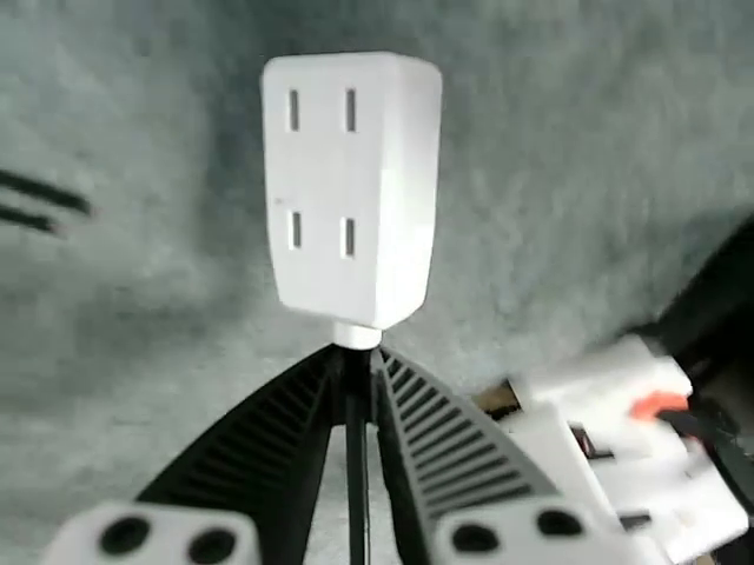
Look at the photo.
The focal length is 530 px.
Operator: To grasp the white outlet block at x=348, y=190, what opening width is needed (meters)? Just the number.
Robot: 0.033
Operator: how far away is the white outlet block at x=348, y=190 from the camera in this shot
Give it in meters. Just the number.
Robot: 0.096
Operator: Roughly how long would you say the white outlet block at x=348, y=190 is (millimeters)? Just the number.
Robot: 61
